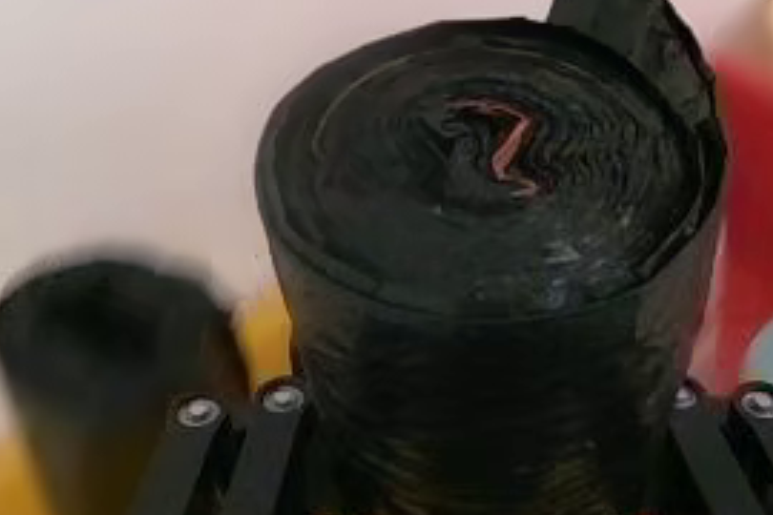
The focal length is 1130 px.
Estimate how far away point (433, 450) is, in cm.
12.8
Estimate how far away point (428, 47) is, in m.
0.138
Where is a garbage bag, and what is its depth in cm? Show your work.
Pixel: (488, 238)
Edges: (288, 298), (721, 200)
Size in the image = sqrt((721 - 288)^2 + (298 - 200)^2) = 444 px
True size: about 4.7 cm
Depth = focal length * true size / size in the image = 1130 * 4.7 / 444 = 12.0 cm
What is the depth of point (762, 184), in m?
0.425
